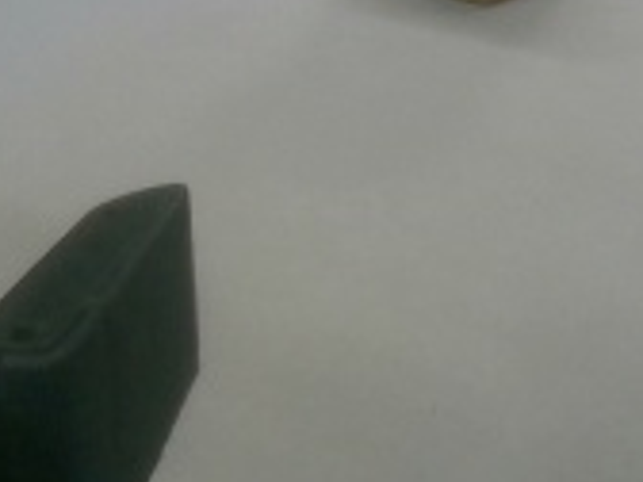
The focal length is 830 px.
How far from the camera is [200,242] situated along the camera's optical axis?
0.240 meters

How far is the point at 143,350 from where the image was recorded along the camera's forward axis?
84 mm

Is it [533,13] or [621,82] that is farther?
[533,13]

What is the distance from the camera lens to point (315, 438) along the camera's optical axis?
0.624ft

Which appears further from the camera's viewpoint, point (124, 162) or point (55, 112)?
point (55, 112)

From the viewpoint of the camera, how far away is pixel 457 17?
30.0cm

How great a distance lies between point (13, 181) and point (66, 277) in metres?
0.209

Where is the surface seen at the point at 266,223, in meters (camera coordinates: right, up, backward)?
(-0.015, 0.005, -0.241)

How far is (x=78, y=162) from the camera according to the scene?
0.904 feet

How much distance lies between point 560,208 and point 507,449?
0.075m

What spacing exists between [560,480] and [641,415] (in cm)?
2.4

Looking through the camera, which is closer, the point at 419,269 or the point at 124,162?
the point at 419,269

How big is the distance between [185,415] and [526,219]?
10.2 cm

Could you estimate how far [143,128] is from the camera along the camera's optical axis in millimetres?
282

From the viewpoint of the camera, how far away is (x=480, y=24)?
29.5 centimetres

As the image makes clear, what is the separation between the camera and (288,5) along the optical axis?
32.4cm

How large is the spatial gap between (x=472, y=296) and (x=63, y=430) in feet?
0.499

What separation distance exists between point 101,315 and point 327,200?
0.171 metres

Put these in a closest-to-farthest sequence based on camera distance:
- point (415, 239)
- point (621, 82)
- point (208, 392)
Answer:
1. point (208, 392)
2. point (415, 239)
3. point (621, 82)

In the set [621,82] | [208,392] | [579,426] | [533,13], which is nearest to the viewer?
[579,426]

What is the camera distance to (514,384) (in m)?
0.191

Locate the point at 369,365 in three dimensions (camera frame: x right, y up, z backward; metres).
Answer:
(0.012, -0.029, -0.201)

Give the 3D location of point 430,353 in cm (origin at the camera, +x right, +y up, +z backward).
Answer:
(2.7, -2.7, -20.0)
